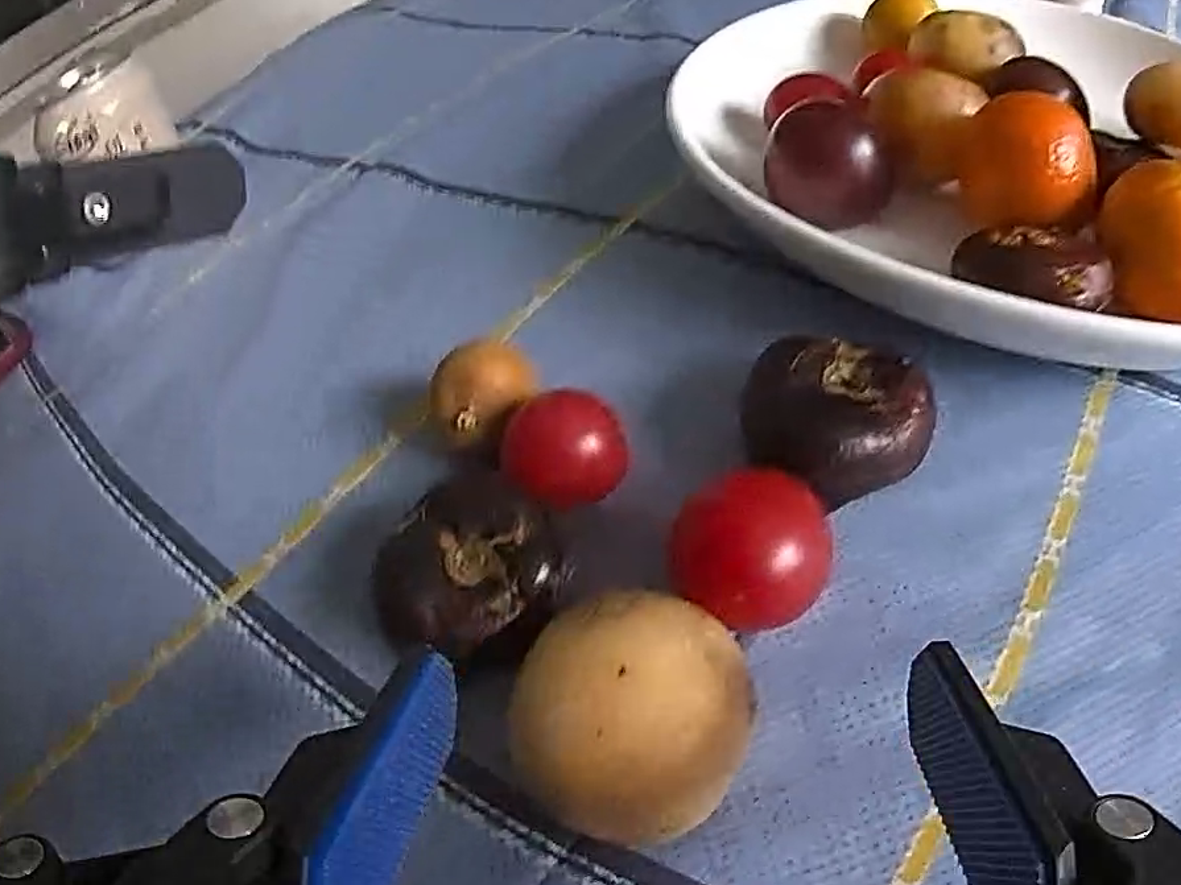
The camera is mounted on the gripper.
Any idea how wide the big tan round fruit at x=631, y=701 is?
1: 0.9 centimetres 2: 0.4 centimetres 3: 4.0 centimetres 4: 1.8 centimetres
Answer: 3
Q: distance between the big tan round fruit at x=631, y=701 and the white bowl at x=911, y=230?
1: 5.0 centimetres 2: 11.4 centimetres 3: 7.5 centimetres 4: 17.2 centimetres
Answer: 4
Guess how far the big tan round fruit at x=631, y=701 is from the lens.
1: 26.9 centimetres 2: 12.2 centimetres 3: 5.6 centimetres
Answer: 2
